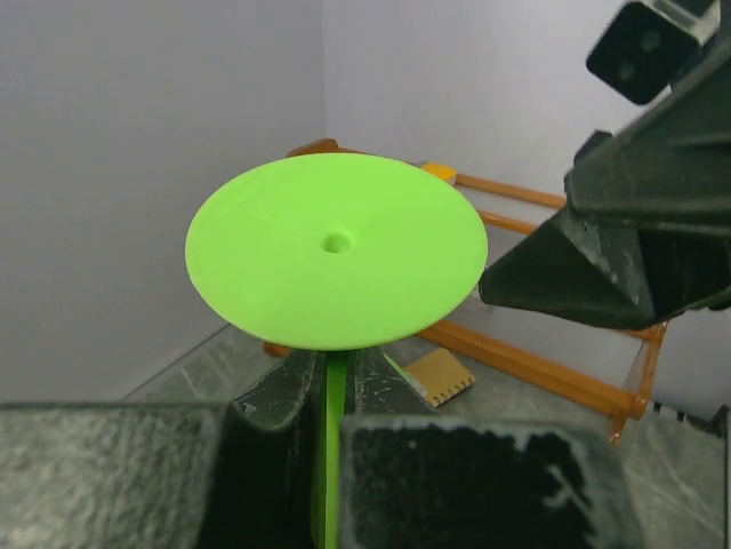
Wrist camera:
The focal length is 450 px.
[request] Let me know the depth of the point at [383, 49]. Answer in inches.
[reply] around 26.6 inches
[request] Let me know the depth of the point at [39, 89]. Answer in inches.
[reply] around 17.5 inches
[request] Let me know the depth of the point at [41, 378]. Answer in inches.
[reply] around 21.5 inches
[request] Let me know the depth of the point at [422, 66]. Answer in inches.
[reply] around 25.7 inches
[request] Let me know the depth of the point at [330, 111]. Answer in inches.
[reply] around 30.8 inches
